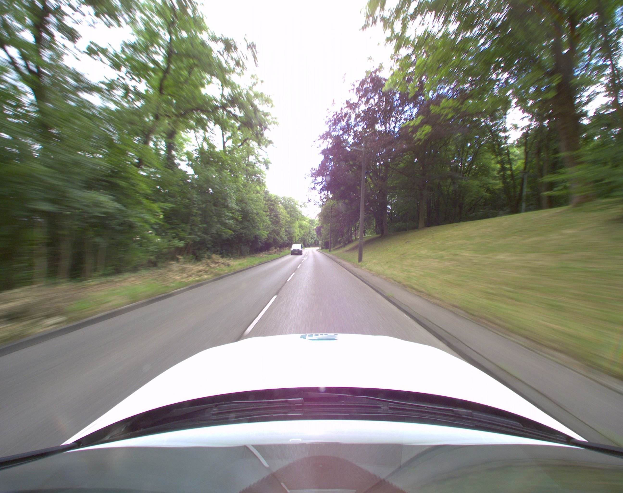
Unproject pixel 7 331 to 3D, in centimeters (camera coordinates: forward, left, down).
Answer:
(360, 476, 132)

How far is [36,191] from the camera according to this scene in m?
5.51

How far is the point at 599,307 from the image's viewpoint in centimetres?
375

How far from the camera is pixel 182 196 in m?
16.8

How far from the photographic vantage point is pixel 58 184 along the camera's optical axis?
5716mm

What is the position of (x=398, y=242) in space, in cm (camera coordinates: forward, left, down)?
(2322, -826, -31)

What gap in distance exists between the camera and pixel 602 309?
3651mm

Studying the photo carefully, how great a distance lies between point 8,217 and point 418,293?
12.3 meters

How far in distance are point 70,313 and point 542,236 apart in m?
13.9

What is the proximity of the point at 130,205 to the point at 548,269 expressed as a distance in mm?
14704

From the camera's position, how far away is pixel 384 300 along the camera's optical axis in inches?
253

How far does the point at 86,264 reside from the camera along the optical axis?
9.34m

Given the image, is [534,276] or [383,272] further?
[383,272]

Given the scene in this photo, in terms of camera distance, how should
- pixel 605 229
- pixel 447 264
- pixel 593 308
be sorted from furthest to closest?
pixel 447 264 → pixel 605 229 → pixel 593 308

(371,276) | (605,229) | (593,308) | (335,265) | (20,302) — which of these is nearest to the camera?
(593,308)

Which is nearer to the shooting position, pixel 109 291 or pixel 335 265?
pixel 109 291

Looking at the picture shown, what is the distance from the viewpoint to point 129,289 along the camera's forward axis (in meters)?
7.25

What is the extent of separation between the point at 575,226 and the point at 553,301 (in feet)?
20.5

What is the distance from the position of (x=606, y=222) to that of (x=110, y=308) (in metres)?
13.7

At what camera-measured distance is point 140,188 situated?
902 centimetres

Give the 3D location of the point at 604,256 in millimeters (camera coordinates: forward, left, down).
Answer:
(5477, -6777, 259)

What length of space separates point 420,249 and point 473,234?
9.73 ft
